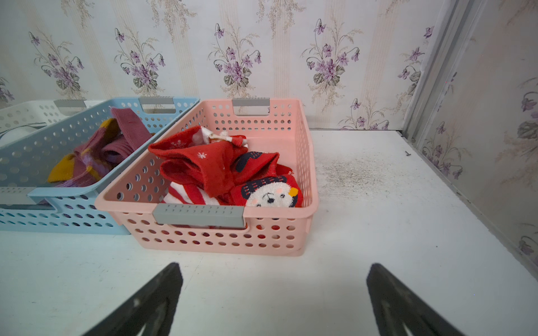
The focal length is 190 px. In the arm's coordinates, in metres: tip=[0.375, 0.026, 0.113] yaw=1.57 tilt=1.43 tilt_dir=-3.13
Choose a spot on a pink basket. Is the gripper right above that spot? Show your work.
Pink basket: pixel (275, 233)
Going straight down, the gripper lands: below the picture
Error right in the picture ~ 0.001 m
Error up in the picture ~ 0.068 m
Picture right, in the arm's axes = (cos(yaw), sin(yaw)) = (cos(1.57), sin(1.57)) = (0.001, 1.000)
Picture up, in the arm's axes = (-sin(yaw), cos(yaw)) = (-1.000, 0.001)
Move = error right * picture right + error up * picture up = 0.001 * (0.001, 1.000) + 0.068 * (-1.000, 0.001) = (-0.068, 0.001) m
New position = tip + move = (0.375, 0.026) + (-0.068, 0.001) = (0.307, 0.027) m
Length of the move = sqrt((-0.068)**2 + 0.001**2) = 0.068 m
Lined up (within 0.02 m)? 0.068 >= 0.02, so no
